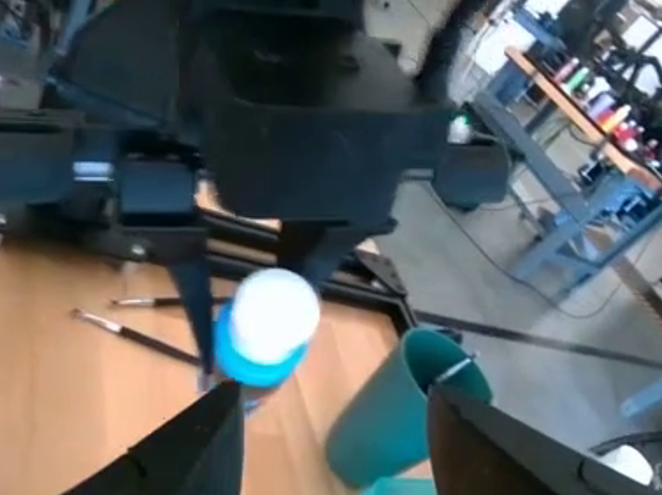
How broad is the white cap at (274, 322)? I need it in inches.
around 1.2 in
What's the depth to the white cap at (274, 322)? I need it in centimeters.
around 17.8 cm
